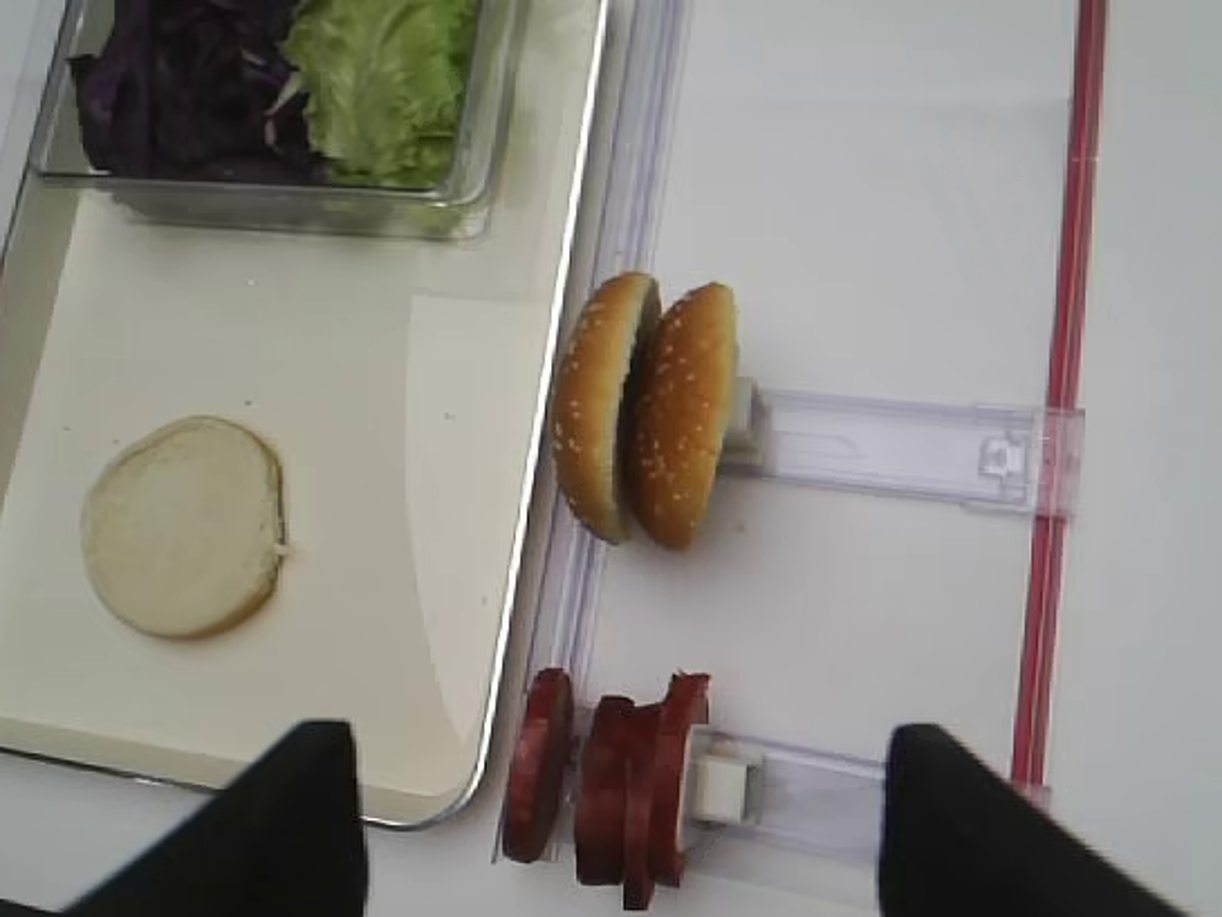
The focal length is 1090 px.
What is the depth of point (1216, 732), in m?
0.362
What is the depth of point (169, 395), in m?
0.472
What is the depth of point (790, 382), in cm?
41.5
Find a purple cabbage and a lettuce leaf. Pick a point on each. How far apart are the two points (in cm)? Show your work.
Purple cabbage: pixel (182, 99), depth ≈ 46.2 cm
Lettuce leaf: pixel (382, 66), depth ≈ 43.9 cm
Difference across the image ≈ 8.8 cm
Depth difference = 46.2 - 43.9 = 2.3 cm
Distance = √(difference across the image² + depth difference²) = √(8.8² + 2.3²) = 9.1 cm
